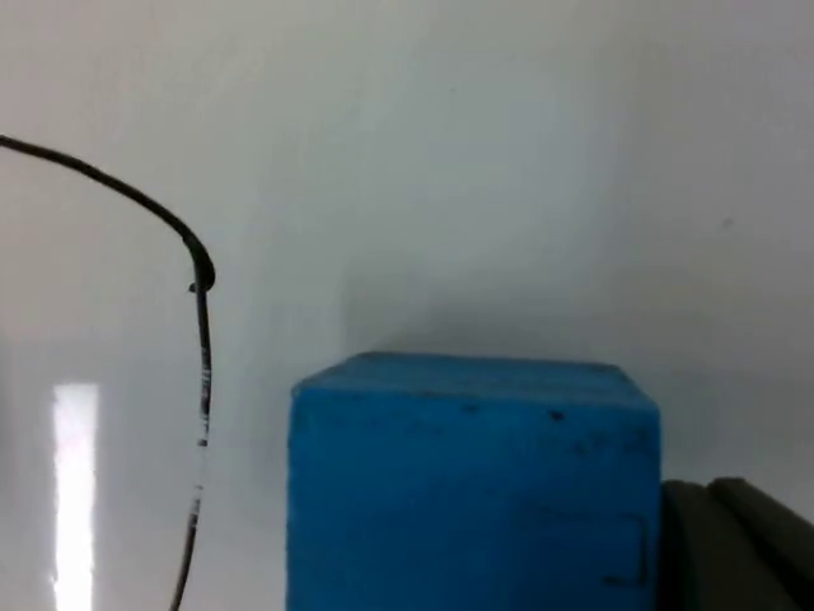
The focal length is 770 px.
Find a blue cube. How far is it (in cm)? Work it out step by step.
Location: (473, 484)
Endpoints: (289, 481), (659, 481)
Apparent span = 659 - 289 = 370 px
Actual span ≈ 4.9 cm
Distance = focal length * actual span / apparent span = 770 * 4.9 / 370 = 10.2 cm
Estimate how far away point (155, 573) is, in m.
0.166
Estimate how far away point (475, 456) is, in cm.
10.3
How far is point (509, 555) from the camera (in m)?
0.102
